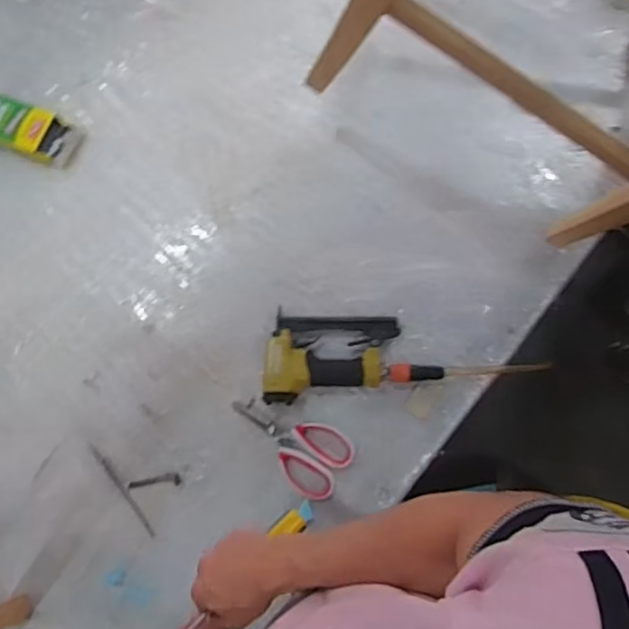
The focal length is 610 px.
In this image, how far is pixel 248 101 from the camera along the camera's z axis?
983 millimetres

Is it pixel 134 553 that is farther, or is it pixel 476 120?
pixel 476 120

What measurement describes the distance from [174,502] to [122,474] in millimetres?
86

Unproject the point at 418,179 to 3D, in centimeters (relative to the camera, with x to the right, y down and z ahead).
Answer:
(16.3, -21.2, 94.1)

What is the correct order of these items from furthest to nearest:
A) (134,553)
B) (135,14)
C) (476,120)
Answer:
(135,14), (476,120), (134,553)

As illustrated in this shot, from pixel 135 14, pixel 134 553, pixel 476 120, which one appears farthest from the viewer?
pixel 135 14

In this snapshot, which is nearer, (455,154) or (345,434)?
(345,434)

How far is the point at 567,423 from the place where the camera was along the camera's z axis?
58.75 inches

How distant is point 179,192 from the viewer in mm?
959

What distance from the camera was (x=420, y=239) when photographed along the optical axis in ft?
3.034

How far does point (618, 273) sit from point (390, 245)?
0.782 meters

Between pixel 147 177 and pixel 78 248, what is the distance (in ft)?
0.516

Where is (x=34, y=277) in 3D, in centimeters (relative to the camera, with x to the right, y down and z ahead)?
(-44.2, -5.9, 96.1)

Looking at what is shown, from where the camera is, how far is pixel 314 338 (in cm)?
89.4

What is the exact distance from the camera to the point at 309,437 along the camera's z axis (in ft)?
2.863

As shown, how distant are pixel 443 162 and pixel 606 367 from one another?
78.0cm

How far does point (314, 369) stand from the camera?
87.1 centimetres

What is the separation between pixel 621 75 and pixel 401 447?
0.680m

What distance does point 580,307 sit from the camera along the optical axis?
4.842 feet

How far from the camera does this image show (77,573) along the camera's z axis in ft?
2.803

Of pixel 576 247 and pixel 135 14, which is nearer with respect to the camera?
pixel 576 247

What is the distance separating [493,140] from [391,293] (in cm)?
29.2

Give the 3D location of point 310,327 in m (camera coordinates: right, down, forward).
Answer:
(-0.006, 0.018, 0.901)
